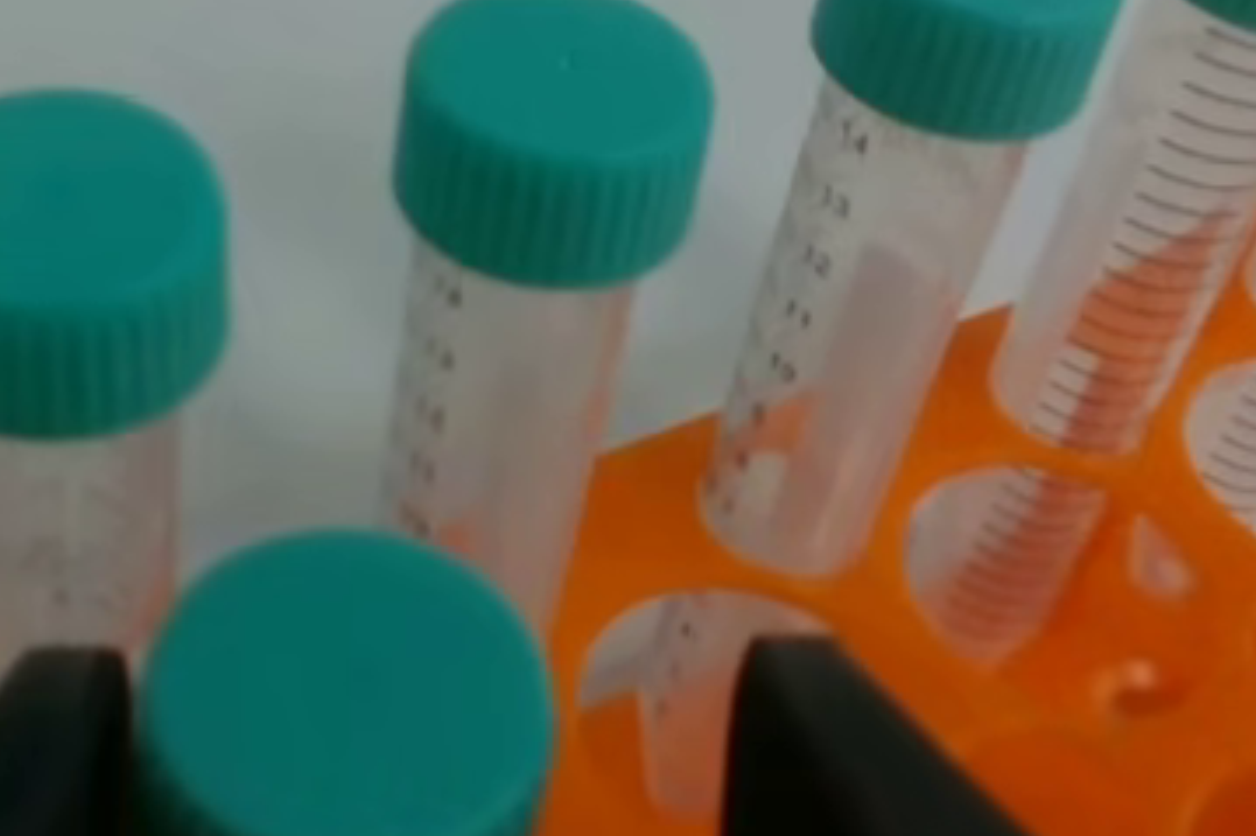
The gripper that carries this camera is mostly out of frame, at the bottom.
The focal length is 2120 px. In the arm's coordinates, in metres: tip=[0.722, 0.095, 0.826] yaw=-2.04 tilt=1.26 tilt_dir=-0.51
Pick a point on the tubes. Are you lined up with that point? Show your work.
Tubes: pixel (509, 344)
Where the gripper would land if lowered vertically: (435, 795)
Offset right in the image ≈ 0.006 m
Offset up in the image ≈ 0.038 m
Image right, in the arm's axes = (cos(yaw), sin(yaw)) = (cos(-2.04), sin(-2.04)) = (-0.452, -0.892)
Image up, in the arm's axes = (-sin(yaw), cos(yaw)) = (0.892, -0.452)
Move = offset right · image right + offset up · image up = 0.006 · (-0.452, -0.892) + 0.038 · (0.892, -0.452) = (0.031, -0.023) m
New position = tip + move = (0.722, 0.095) + (0.031, -0.023) = (0.753, 0.072) m
Distance to move = √(0.031² + (-0.023)²) = 0.039 m
Lined up (within 0.02 m)? 0.039 ≥ 0.02, so no
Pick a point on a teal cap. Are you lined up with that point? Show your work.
Teal cap: pixel (554, 134)
Where the gripper would land if lowered vertically: (435, 795)
Offset right in the image ≈ 0.006 m
Offset up in the image ≈ 0.037 m
Image right, in the arm's axes = (cos(yaw), sin(yaw)) = (cos(-2.04), sin(-2.04)) = (-0.452, -0.892)
Image up, in the arm's axes = (-sin(yaw), cos(yaw)) = (0.892, -0.452)
Move = offset right · image right + offset up · image up = 0.006 · (-0.452, -0.892) + 0.037 · (0.892, -0.452) = (0.030, -0.022) m
New position = tip + move = (0.722, 0.095) + (0.030, -0.022) = (0.752, 0.073) m
Distance to move = √(0.030² + (-0.022)²) = 0.037 m
Lined up (within 0.02 m)? 0.037 ≥ 0.02, so no
